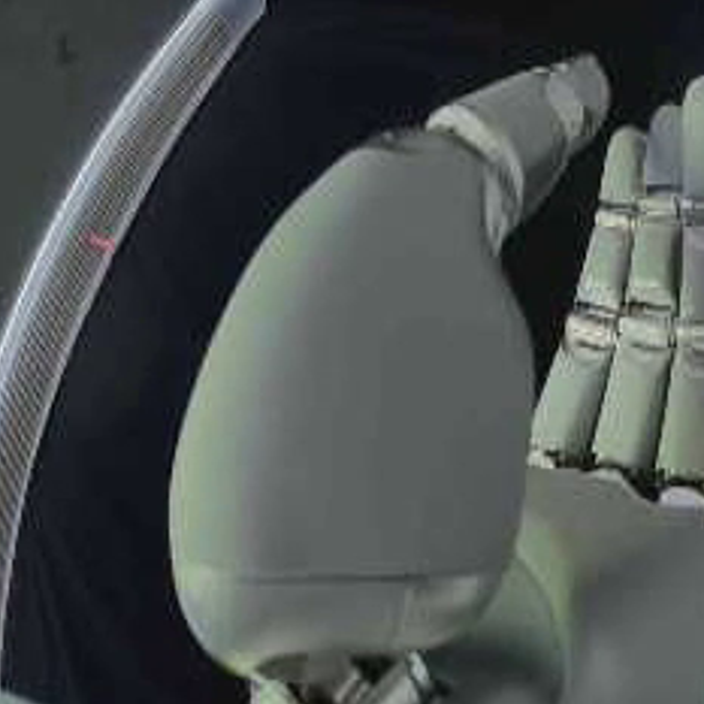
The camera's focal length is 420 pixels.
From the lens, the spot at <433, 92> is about 32.6 inches away.
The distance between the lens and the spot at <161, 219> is 46.8 inches.
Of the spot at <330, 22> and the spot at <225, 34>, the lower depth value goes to the spot at <330, 22>.
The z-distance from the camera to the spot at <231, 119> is 46.3 inches.
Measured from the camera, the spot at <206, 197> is 43.5 inches away.
